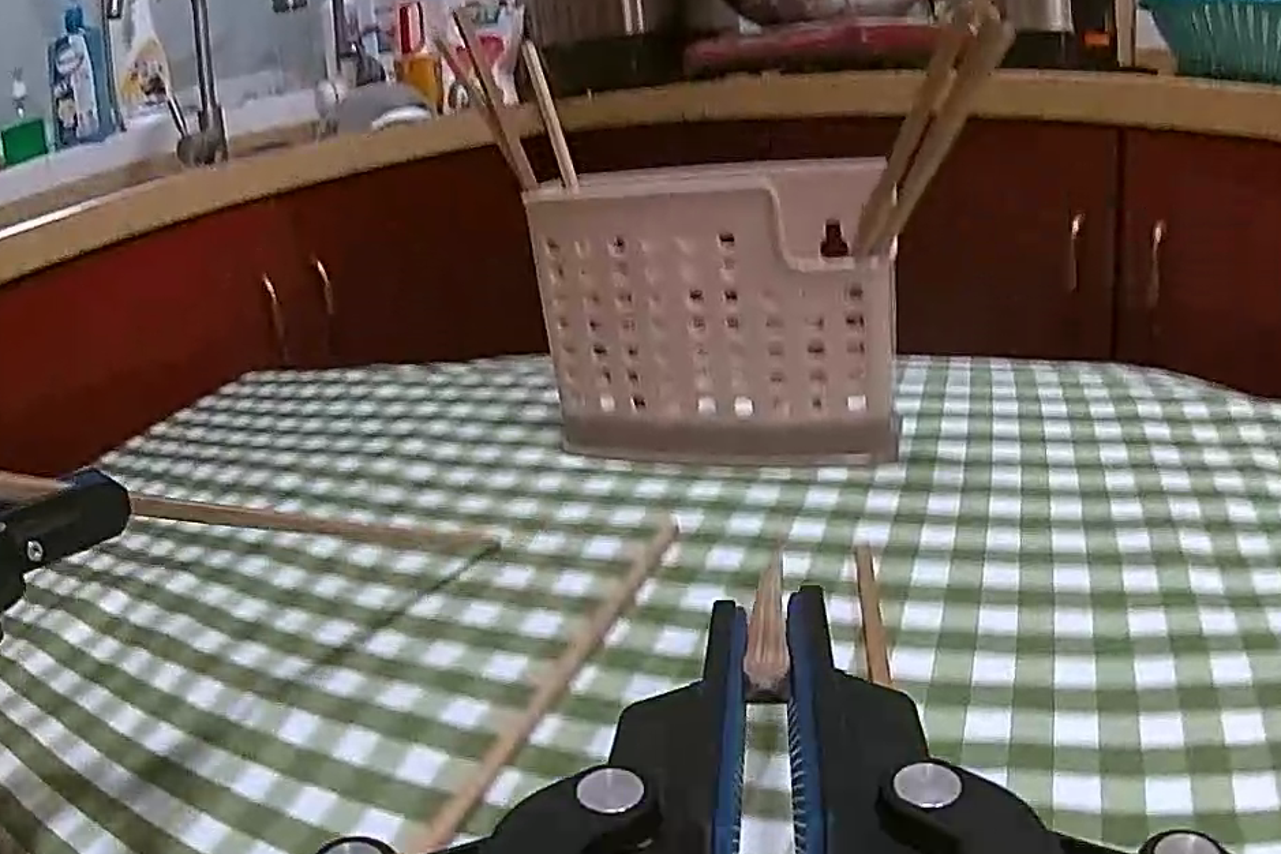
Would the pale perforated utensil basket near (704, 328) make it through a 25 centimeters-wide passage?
Yes

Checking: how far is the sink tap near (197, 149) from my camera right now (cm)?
About 98.8 centimeters

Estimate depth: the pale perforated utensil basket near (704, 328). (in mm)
About 406 millimeters

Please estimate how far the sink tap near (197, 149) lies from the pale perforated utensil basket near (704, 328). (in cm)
About 105.6 centimeters

